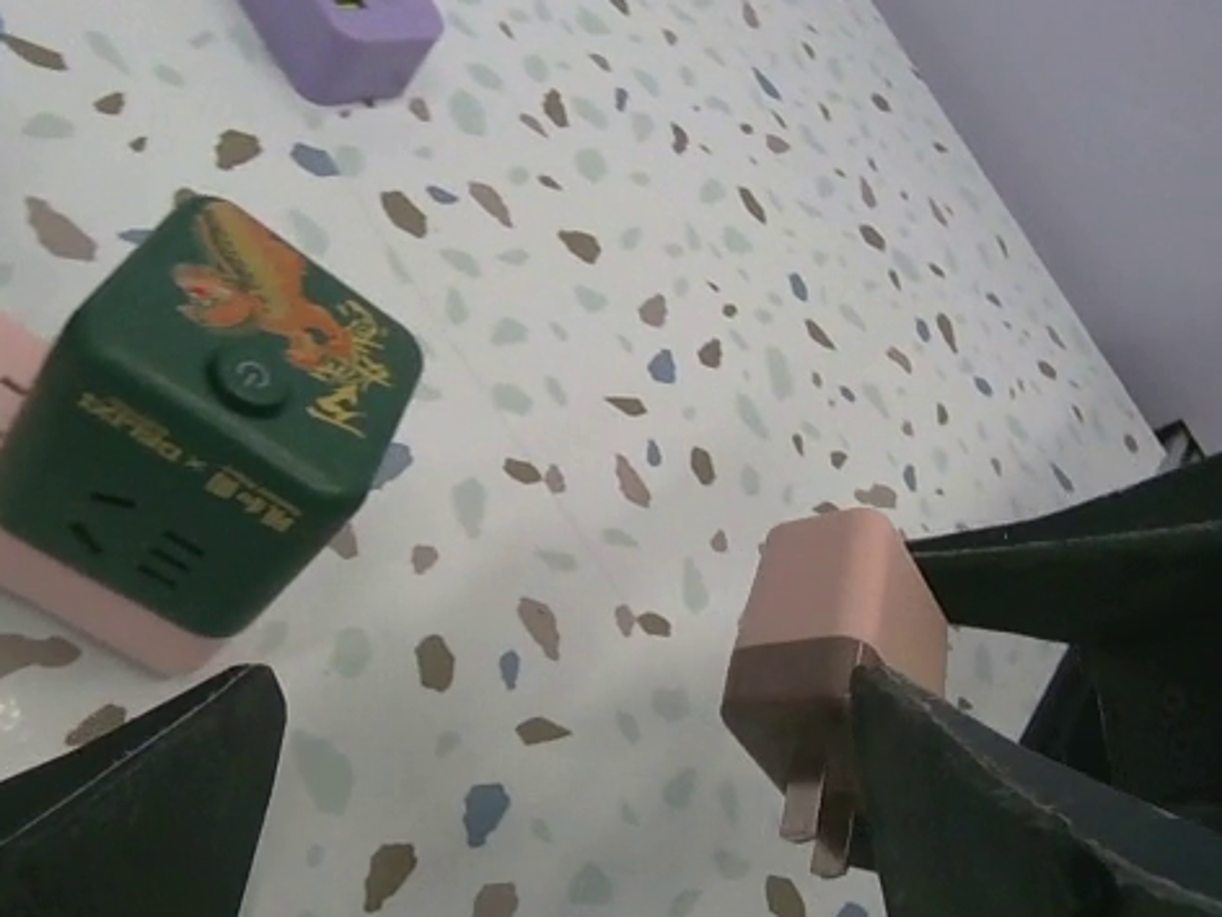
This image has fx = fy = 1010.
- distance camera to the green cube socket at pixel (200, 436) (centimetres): 17
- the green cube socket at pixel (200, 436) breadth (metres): 0.05
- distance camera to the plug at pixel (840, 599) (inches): 7
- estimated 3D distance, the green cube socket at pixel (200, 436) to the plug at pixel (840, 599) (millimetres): 111
